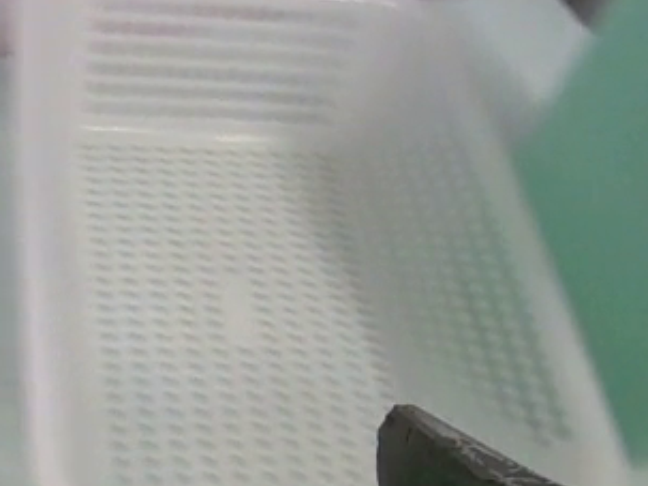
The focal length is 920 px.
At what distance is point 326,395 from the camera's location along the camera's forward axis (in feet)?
1.743

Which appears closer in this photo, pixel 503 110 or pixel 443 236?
pixel 443 236

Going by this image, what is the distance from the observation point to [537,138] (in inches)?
21.06

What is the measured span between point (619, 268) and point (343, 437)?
0.534 ft

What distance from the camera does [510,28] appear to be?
0.823 m

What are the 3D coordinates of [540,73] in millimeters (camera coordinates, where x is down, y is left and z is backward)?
(-132, -163, -796)

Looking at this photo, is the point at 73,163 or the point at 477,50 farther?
the point at 477,50

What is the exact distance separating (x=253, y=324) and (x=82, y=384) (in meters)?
0.111

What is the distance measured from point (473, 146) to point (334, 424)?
0.174 m

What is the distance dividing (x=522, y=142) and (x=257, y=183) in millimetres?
163

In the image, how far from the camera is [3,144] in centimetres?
56.8

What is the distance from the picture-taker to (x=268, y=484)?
0.483 metres

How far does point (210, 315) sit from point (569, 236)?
0.194m

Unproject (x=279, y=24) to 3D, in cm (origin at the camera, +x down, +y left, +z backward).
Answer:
(-13.5, 3.1, -59.1)

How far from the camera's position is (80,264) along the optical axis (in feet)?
1.725

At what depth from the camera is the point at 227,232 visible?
1.901 feet

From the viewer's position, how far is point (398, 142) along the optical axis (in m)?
0.606

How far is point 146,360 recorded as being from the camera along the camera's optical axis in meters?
0.503

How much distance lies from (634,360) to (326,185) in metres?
0.225

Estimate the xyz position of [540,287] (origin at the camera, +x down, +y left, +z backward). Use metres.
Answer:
(0.024, -0.104, -0.494)
